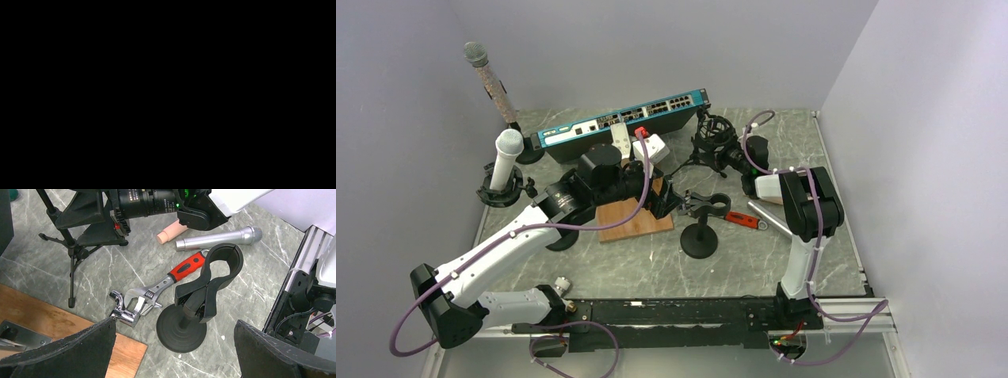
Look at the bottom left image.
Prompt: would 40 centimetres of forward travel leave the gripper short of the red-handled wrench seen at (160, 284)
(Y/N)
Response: N

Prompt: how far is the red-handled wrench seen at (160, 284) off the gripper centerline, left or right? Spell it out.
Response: Left: five centimetres

